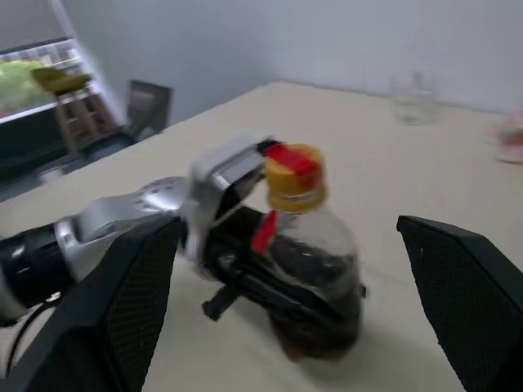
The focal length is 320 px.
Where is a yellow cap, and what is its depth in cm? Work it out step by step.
Pixel: (291, 195)
Opposite edges: (267, 181), (322, 175)
Apparent span = sqrt((322 - 267)^2 + (181 - 175)^2) = 55 px
Actual span: about 2.6 cm
Distance = focal length * actual span / apparent span = 320 * 2.6 / 55 = 15.1 cm
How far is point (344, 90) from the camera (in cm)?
79.9
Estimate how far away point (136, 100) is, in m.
1.121
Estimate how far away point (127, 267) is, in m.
0.067
